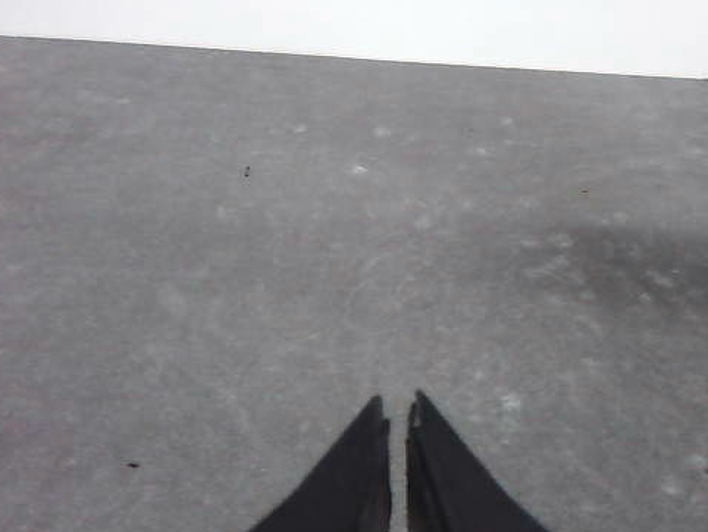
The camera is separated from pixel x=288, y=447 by 26.6 cm.
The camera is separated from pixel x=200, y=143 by 50.7 cm.
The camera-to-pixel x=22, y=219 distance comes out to 40.3 cm.
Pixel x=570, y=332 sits 33.1 cm from the camera.
